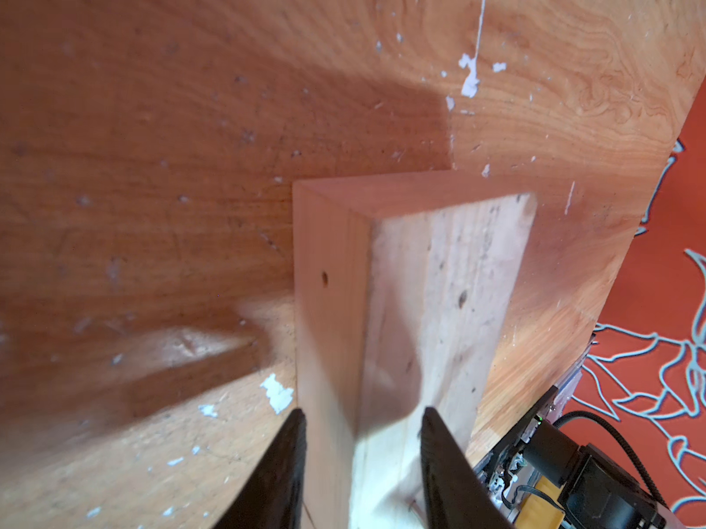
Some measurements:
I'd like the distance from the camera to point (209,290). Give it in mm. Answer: 86mm
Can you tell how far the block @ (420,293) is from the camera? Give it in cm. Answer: 8.2cm
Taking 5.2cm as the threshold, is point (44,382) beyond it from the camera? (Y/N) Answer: Y
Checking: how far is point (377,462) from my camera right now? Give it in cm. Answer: 9.9cm
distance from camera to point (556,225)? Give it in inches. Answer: 9.5in
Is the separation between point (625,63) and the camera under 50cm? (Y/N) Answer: Y
